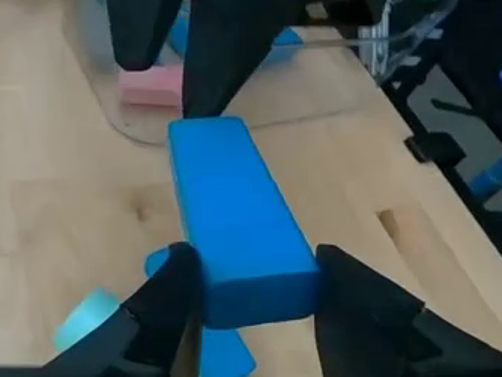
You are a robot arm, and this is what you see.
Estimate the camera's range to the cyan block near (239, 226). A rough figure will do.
11 cm
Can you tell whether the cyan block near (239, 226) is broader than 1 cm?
yes
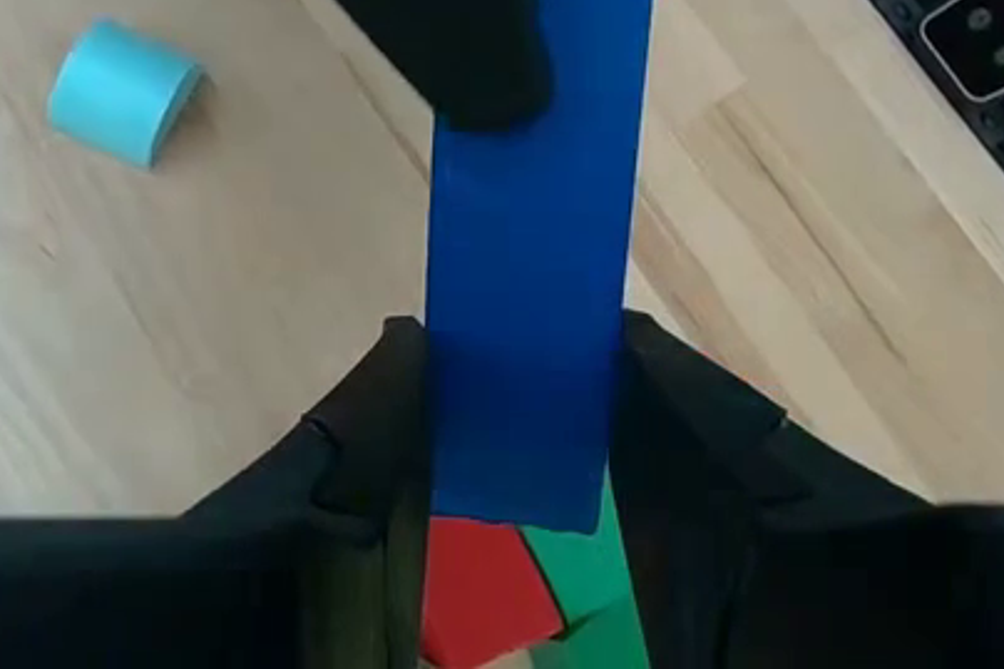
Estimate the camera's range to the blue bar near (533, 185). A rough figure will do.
9 cm
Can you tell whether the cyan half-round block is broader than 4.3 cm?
no
